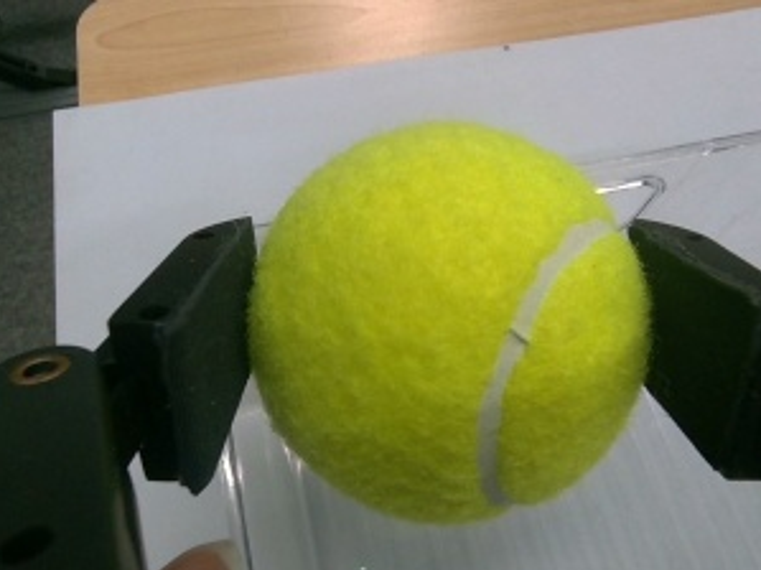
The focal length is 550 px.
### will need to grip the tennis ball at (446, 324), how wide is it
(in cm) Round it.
Roughly 7 centimeters.

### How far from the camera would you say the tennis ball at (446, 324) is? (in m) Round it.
Roughly 0.08 meters.

